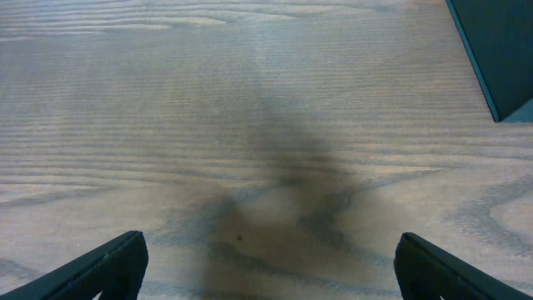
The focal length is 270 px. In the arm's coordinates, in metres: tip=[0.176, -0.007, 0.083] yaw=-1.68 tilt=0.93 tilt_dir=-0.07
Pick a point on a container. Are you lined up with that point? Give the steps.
Container: at (500, 50)
Going straight down, the gripper lands at: (274, 265)
Error right in the image: about 0.180 m
Error up in the image: about 0.153 m
Image right, in the arm's axes = (cos(yaw), sin(yaw)) = (cos(-1.68), sin(-1.68)) = (-0.109, -0.994)
Image up, in the arm's axes = (-sin(yaw), cos(yaw)) = (0.994, -0.109)
Move = error right * image right + error up * image up = 0.180 * (-0.109, -0.994) + 0.153 * (0.994, -0.109) = (0.132, -0.196) m
Goal = tip + move = (0.176, -0.007) + (0.132, -0.196) = (0.308, -0.203) m
Length of the move = sqrt(0.132^2 + (-0.196)^2) = 0.236 m
Lined up (within 0.02 m)? 0.236 >= 0.02, so no
